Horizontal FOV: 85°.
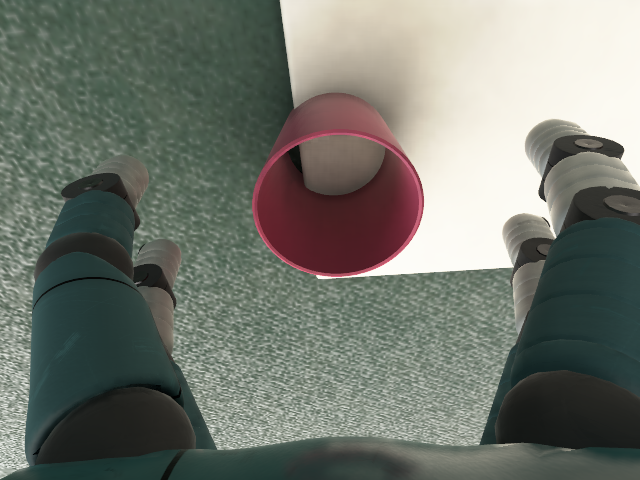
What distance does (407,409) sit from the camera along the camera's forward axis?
1.267ft

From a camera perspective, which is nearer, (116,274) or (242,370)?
(116,274)

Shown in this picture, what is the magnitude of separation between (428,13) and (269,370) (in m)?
0.313

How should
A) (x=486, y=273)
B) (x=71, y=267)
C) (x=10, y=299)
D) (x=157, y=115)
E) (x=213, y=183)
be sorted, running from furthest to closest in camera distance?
(x=10, y=299) → (x=486, y=273) → (x=213, y=183) → (x=157, y=115) → (x=71, y=267)

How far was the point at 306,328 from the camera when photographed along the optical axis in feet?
1.012

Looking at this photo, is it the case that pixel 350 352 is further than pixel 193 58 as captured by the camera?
Yes

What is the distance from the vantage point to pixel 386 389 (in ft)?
1.193

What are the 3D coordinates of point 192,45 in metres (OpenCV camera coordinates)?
(-0.065, -0.099, 0.180)

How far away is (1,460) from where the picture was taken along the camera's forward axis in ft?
1.562

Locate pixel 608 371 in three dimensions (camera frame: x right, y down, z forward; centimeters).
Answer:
(3.5, 1.6, 4.3)

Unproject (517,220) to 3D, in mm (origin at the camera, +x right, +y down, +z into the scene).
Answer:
(76, -7, 135)

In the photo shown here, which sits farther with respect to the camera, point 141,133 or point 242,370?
point 242,370

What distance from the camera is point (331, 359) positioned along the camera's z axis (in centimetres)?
33.4

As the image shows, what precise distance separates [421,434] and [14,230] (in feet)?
1.469

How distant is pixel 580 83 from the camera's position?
6.97 inches

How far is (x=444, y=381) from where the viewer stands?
35.4 cm

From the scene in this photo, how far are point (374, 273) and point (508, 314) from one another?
0.132m

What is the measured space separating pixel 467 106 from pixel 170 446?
0.195 meters

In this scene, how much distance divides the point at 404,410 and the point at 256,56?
37.2 centimetres

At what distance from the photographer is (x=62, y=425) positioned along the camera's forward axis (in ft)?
0.143

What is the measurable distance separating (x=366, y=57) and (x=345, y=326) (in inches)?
8.37

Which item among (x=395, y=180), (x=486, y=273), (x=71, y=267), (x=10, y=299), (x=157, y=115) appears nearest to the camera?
(x=71, y=267)

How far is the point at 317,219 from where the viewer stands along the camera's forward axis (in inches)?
7.66
